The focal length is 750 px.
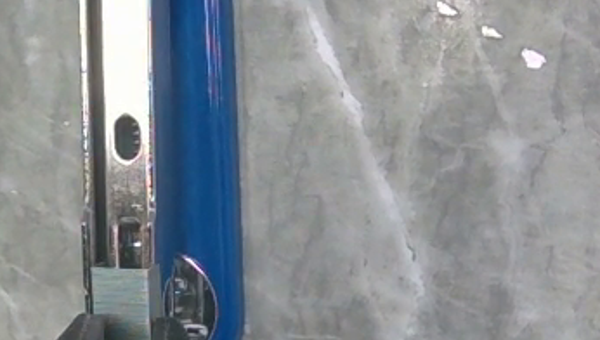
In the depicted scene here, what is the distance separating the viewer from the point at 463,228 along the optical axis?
17.4cm

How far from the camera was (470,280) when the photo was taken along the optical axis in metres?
0.174

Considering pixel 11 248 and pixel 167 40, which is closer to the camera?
pixel 167 40

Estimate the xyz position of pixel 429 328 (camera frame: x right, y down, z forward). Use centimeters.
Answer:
(2.9, 3.6, 17.6)

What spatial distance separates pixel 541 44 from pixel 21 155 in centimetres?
12.3

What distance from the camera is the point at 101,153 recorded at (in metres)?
0.149

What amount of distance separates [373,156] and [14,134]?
3.55 inches

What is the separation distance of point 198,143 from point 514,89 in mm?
68

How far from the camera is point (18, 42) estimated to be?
0.186 metres

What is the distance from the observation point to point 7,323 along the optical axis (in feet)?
0.623

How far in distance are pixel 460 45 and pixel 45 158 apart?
10.1 centimetres

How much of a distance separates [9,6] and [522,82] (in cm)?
12.2

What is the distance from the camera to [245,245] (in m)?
0.180

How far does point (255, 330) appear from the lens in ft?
0.594

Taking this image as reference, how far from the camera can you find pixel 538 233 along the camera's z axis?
0.172m

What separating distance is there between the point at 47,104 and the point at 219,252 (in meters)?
0.059

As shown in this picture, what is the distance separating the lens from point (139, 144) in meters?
0.150

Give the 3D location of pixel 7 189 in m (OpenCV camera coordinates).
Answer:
(-0.076, 0.005, 0.188)

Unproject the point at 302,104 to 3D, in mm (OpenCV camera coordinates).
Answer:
(0, -15, 177)

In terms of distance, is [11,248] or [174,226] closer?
[174,226]
